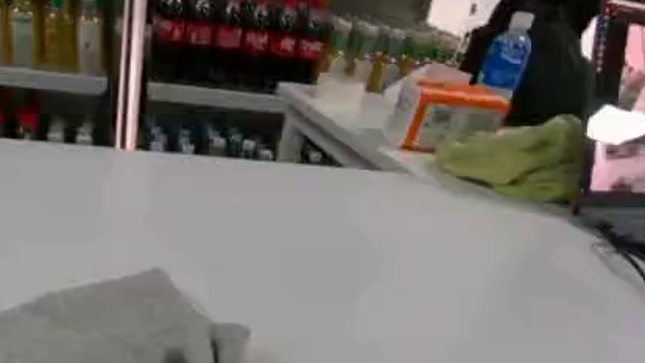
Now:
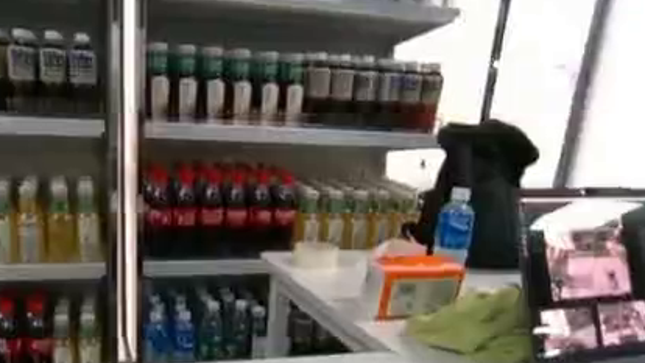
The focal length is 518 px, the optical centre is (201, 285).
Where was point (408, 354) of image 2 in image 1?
[434, 180]
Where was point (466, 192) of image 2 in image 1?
[529, 18]
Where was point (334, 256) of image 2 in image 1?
[359, 93]
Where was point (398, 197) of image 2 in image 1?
[438, 43]
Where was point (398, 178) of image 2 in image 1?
[441, 25]
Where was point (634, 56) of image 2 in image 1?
out of view
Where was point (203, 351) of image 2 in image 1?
hidden
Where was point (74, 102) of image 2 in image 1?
out of view
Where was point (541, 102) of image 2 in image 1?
out of view
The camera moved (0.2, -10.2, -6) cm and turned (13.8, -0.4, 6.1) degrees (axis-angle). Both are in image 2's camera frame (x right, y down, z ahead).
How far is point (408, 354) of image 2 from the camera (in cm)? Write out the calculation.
In image 1: (434, 180)
Lens distortion: small
Without the rotation = (434, 180) rotated by (-13.8, 0.4, -6.1) degrees = (427, 282)
Shift in y = 282 - 354 = -72 px
Pixels from centre = 282 - 285 = -3 px
Depth = (focal length * move down - pixels from centre * move ahead) / shift = (518 * (-10.2) - (-3) * (-6)) / (-72) = (-5283.6 - 18) / (-72) = -5301.6 / (-72) = 73.6 cm
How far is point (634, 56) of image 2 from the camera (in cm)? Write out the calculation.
In image 1: out of view, so can't triangulate
Estimated depth ~ 208.4 cm
